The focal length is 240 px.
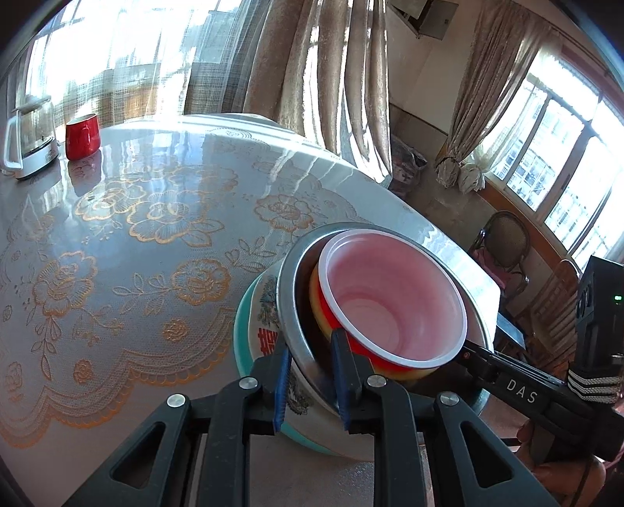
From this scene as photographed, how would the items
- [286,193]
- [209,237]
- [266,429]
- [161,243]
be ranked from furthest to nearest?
[286,193]
[209,237]
[161,243]
[266,429]

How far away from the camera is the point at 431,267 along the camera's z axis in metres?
0.179

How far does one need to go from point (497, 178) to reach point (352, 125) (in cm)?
145.6

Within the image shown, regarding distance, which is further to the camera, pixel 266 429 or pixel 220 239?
pixel 220 239

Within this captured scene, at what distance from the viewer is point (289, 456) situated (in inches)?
5.11

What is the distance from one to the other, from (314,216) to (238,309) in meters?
0.205

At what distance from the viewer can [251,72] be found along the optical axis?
69.9cm

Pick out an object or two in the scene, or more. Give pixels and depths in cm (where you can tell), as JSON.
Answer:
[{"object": "glass kettle", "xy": [29, 136]}, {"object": "red mug", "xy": [81, 136]}, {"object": "steel bowl", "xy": [289, 280], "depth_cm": 13.2}, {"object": "round table", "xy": [117, 273], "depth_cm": 17.7}, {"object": "chair", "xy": [503, 249], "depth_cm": 149.5}]

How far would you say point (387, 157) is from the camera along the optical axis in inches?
53.85

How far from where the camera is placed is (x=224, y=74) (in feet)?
2.353

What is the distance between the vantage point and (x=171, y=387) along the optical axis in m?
0.137

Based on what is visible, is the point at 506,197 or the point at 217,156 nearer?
the point at 217,156

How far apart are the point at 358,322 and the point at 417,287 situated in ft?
0.193

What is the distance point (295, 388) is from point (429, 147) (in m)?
2.333

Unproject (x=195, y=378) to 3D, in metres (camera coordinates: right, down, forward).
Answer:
(-0.083, 0.077, 0.149)

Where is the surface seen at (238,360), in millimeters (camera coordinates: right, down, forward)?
(-50, 62, 156)

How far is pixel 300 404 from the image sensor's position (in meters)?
0.128

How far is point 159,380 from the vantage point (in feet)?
0.445
